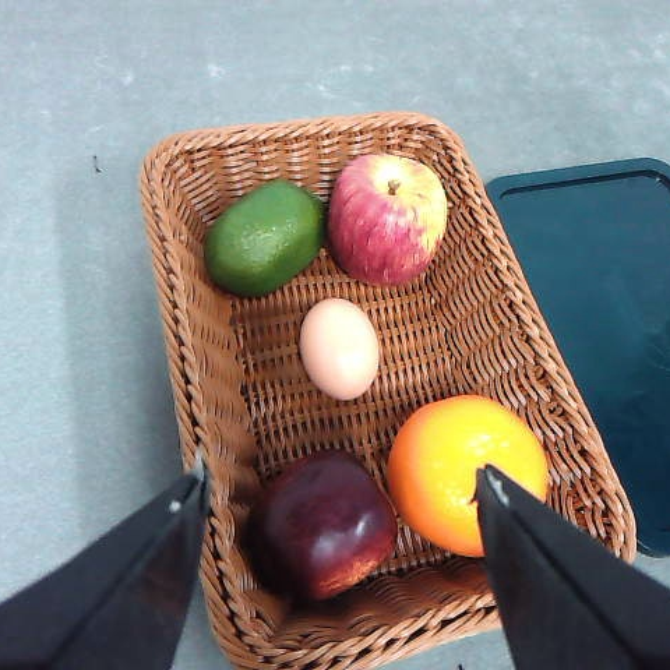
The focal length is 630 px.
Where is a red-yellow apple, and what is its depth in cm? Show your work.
Position in the image: (388, 218)
Edges: (379, 285), (395, 155)
Size in the image = √((395 − 379)² + (285 − 155)²) = 131 px
True size ≈ 7.7 cm
Depth = focal length × true size ÷ size in the image = 630 × 7.7 ÷ 131 = 37.0 cm
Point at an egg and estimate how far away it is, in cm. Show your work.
Position in the image: (341, 348)
Edges: (339, 299), (339, 399)
Size in the image = 399 − 299 = 100 px
True size ≈ 5.7 cm
Depth = focal length × true size ÷ size in the image = 630 × 5.7 ÷ 100 = 35.9 cm
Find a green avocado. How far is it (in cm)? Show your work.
Position in the image: (264, 236)
Edges: (213, 281), (316, 197)
Size in the image = √((316 − 213)² + (281 − 197)²) = 133 px
True size ≈ 7.8 cm
Depth = focal length × true size ÷ size in the image = 630 × 7.8 ÷ 133 = 36.9 cm
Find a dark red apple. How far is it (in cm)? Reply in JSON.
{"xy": [320, 524], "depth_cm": 27.5}
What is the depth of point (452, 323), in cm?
39.1
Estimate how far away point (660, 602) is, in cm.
7.9
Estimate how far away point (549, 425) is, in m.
0.33
